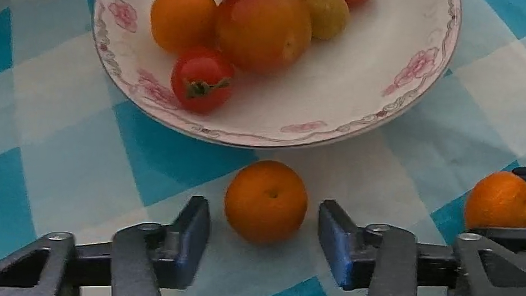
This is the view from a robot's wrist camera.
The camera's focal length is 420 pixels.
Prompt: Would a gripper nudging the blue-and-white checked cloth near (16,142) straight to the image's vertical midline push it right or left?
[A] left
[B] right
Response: [B] right

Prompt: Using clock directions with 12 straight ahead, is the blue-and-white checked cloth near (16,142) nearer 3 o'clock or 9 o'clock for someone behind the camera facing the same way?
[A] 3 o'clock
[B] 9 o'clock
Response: [B] 9 o'clock

